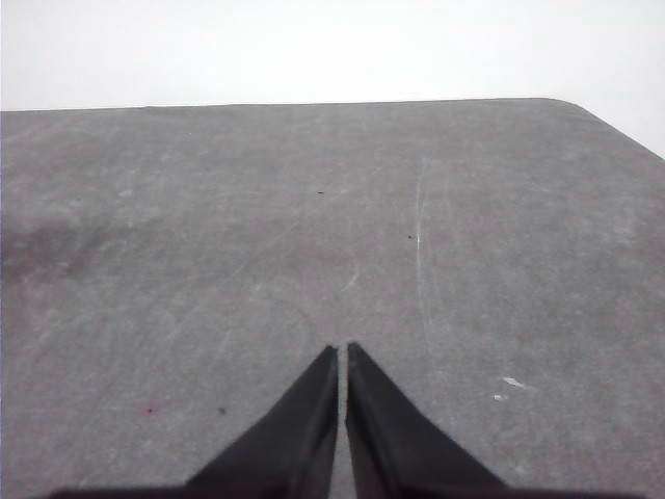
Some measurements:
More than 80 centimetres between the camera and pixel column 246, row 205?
No

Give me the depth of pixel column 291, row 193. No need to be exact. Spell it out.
Forty-six centimetres

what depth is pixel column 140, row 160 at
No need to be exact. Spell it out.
Fifty-two centimetres

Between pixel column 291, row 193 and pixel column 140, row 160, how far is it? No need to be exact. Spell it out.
Nineteen centimetres

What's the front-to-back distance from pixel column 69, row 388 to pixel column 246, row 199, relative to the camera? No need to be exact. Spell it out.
Nineteen centimetres

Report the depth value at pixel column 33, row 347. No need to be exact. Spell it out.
Twenty-eight centimetres

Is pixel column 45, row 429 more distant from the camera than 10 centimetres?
Yes

